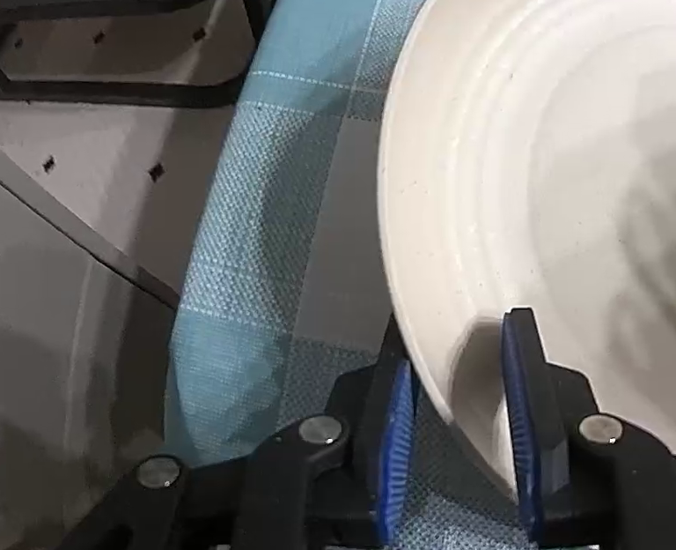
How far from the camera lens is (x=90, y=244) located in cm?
32.9

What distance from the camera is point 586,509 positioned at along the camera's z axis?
0.063 m

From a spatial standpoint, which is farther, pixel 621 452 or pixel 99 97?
pixel 99 97

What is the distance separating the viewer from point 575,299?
13.1 centimetres

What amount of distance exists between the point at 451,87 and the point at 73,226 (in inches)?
10.41

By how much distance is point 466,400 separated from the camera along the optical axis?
109 millimetres

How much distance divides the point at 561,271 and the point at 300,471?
92mm

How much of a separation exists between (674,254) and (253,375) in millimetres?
126

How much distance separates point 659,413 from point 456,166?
3.33 inches

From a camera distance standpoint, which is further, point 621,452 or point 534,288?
point 534,288

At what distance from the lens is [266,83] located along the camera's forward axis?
0.182 metres

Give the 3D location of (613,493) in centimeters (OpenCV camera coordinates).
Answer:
(3.4, 3.0, 6.1)

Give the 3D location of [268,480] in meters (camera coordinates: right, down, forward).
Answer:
(-0.011, 0.028, 0.071)

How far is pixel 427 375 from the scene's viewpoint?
10.2 centimetres

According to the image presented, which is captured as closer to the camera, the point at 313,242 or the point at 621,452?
the point at 621,452

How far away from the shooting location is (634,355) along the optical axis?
126mm

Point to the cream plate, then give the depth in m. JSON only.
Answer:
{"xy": [645, 164], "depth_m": 0.134}

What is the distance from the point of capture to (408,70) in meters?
0.112
